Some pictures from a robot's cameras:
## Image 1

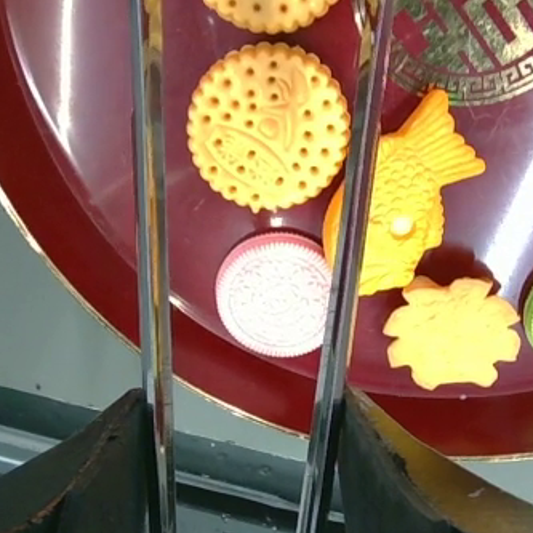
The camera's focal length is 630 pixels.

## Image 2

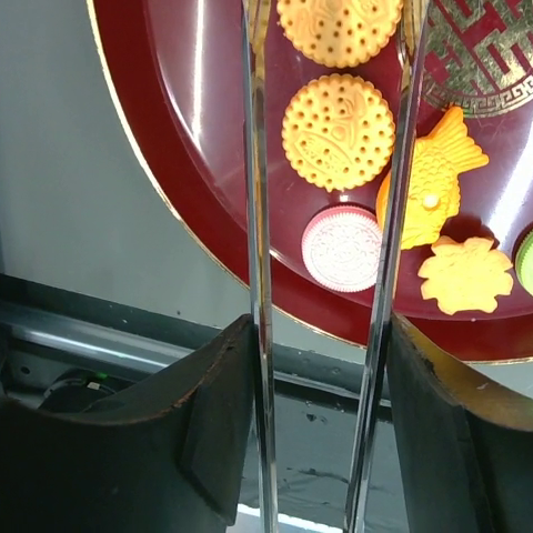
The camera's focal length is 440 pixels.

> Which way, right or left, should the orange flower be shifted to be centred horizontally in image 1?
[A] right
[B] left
B
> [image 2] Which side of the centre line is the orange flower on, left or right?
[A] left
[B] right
B
